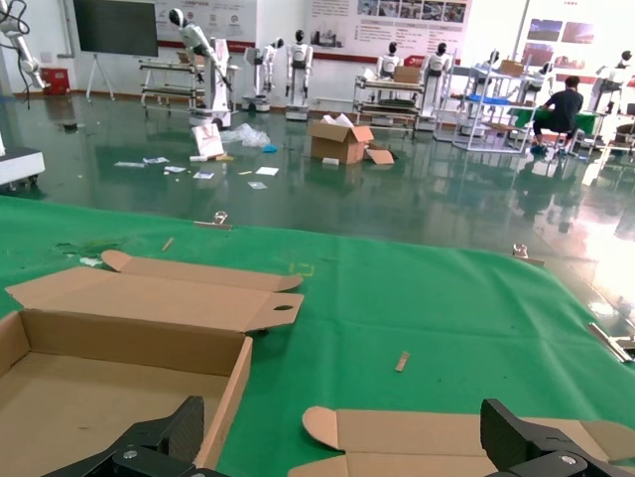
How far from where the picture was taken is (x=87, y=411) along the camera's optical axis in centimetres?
34.6

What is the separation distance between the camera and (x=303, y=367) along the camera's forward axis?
0.422 meters

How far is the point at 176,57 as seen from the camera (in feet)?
19.732

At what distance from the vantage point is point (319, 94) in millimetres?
5971

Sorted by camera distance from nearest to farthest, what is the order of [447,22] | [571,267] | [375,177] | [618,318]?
[618,318], [571,267], [375,177], [447,22]

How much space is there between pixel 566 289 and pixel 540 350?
19.8 centimetres

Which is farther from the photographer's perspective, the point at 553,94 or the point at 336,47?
the point at 336,47

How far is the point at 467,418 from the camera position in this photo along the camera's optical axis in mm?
371

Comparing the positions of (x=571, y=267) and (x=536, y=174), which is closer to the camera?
(x=571, y=267)

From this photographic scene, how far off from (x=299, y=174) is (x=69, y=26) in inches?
186.20

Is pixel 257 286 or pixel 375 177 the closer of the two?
pixel 257 286

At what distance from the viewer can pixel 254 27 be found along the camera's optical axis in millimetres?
5734

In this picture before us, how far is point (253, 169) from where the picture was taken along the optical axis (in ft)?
12.678

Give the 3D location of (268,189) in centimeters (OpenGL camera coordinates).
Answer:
(-44.5, 45.0, -338.4)

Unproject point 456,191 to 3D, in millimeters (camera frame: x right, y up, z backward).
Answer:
(1344, 488, -3801)

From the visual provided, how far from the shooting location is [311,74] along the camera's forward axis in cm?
587.5

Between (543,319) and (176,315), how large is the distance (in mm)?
484

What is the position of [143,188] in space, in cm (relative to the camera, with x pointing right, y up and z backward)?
(-144.3, 43.3, -317.1)

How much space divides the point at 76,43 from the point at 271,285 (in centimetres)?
704.8

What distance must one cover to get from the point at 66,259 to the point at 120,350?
273mm

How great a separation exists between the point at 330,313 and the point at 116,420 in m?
0.272

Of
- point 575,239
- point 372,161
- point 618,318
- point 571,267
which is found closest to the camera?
point 618,318

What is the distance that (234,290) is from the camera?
0.539 m
